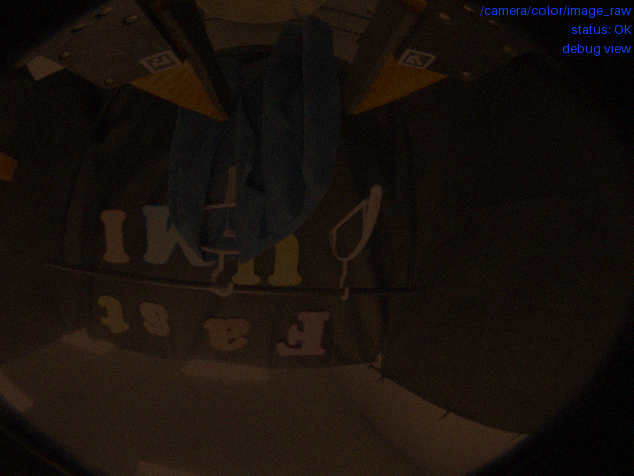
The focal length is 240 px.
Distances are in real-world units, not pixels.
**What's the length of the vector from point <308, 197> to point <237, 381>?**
298.0 cm.

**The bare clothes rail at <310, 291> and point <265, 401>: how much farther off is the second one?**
147.7 cm.

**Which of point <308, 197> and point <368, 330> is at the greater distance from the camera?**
Point <368, 330>.

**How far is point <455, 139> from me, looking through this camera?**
77.2 cm.

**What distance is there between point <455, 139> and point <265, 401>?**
299.8 cm.

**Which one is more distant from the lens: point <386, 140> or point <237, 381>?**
Point <237, 381>.

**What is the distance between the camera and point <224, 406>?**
169.3 cm.

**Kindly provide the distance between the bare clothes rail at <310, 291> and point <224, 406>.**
241.4 cm.

